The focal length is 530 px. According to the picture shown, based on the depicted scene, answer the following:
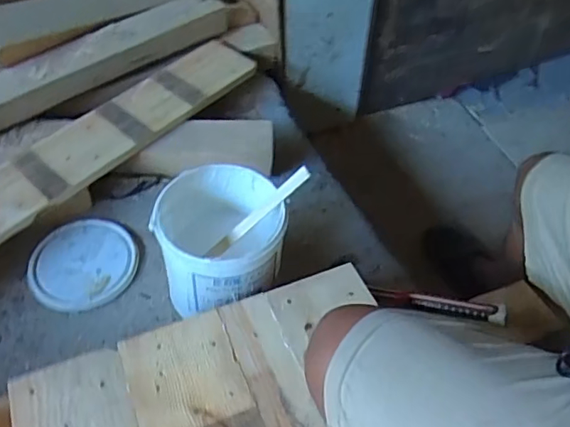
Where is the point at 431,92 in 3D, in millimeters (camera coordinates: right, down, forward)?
(456, -385, 1735)

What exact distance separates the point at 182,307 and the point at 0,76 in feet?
1.925

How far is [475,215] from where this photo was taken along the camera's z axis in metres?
1.374

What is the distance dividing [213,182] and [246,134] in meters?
0.255

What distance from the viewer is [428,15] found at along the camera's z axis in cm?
148.6

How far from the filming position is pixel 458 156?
1.537 m

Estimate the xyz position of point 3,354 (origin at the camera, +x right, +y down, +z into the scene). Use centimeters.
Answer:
(-43.2, 21.7, 78.3)

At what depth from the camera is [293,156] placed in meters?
1.119

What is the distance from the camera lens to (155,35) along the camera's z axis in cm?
112.8

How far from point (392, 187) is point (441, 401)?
0.975 meters

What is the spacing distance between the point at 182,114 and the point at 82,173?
24.4 cm

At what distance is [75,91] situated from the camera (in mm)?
1054

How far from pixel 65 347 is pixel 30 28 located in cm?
72.9

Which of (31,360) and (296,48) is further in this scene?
(296,48)

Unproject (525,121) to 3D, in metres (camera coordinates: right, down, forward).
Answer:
(0.736, -0.286, 1.722)

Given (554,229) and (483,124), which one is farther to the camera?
(483,124)

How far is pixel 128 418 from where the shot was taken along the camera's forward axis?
1.956 feet

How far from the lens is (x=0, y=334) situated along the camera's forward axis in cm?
79.8

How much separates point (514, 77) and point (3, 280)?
1616mm

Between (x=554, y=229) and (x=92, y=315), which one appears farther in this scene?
(x=92, y=315)

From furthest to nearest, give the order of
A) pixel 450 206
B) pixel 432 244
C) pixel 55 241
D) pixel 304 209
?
pixel 450 206
pixel 432 244
pixel 304 209
pixel 55 241

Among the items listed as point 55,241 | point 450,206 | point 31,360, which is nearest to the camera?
point 31,360

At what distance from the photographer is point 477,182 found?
1.466 m
